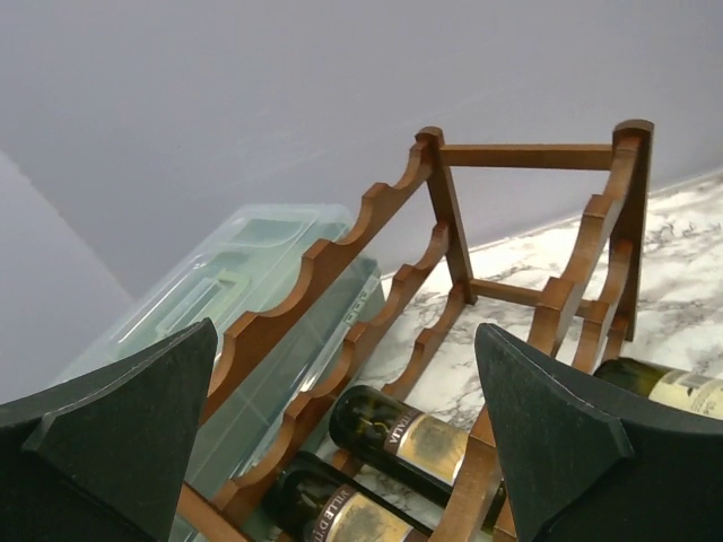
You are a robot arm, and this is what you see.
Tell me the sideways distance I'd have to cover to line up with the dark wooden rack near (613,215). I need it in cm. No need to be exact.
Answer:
right: 20
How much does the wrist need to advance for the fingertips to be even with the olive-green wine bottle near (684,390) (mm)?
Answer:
54
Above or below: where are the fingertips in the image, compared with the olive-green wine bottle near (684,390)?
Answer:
above
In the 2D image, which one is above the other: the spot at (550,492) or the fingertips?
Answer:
the fingertips
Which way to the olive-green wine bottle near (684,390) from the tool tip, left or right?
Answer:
right
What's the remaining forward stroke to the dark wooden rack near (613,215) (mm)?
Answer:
175
